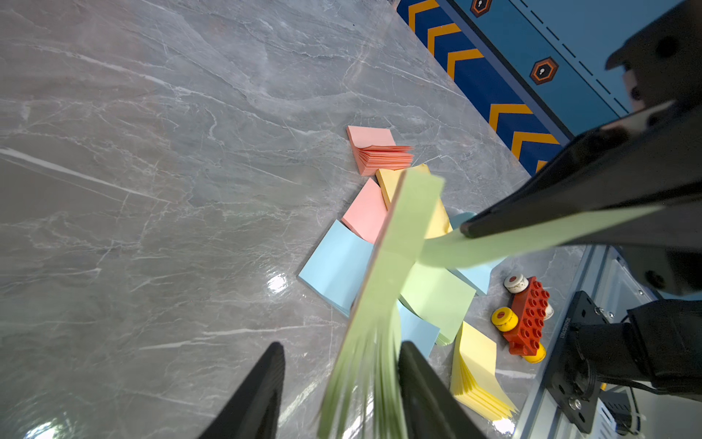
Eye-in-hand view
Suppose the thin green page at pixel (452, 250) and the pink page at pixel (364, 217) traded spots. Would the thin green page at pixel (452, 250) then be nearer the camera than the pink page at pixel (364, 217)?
No

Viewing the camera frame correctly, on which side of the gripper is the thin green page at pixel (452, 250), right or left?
Right

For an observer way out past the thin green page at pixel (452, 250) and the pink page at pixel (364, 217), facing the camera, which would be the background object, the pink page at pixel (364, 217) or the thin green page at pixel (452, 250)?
The thin green page

